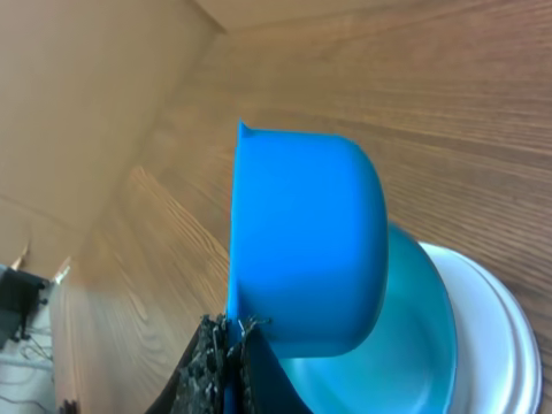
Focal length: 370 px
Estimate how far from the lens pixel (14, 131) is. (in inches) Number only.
29.4
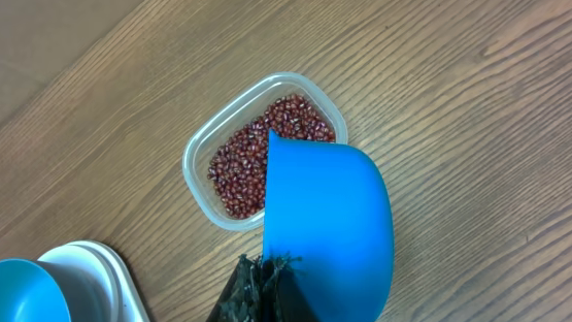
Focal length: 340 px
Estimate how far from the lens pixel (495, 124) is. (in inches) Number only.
13.4
